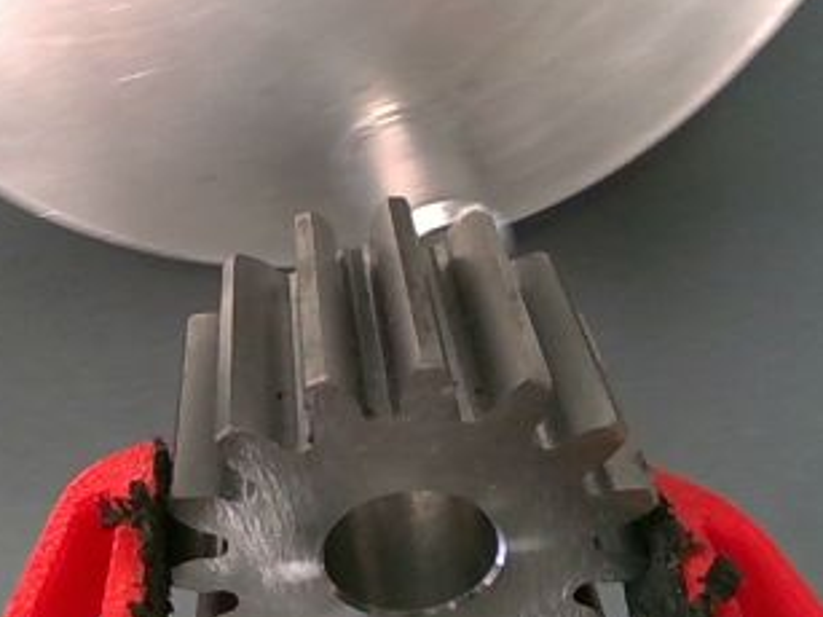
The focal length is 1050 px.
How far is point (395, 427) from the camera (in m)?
0.079
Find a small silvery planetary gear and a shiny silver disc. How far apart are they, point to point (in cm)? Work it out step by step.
Small silvery planetary gear: at (408, 470), depth ≈ 8.1 cm
Shiny silver disc: at (164, 79), depth ≈ 12.8 cm
Gap in the image plane ≈ 4.5 cm
Depth gap = 12.8 − 8.1 = 4.7 cm
Distance = √(gap in the image plane² + depth gap²) = √(4.5² + 4.7²) = 6.5 cm
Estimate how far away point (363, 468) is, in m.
0.081
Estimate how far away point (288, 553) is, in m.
0.086
